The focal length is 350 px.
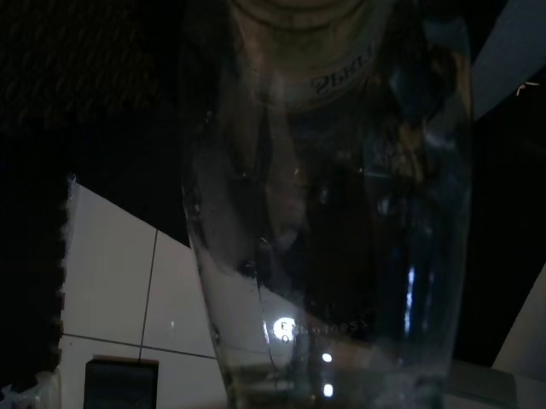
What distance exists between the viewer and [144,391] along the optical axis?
62.1 centimetres

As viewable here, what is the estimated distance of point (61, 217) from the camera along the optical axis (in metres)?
0.595

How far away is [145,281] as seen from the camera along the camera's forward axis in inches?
24.51

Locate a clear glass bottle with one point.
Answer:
(328, 195)

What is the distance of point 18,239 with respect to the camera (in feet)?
1.916

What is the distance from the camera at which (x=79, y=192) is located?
1.963 feet

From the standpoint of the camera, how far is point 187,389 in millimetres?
625

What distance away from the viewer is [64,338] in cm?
60.7
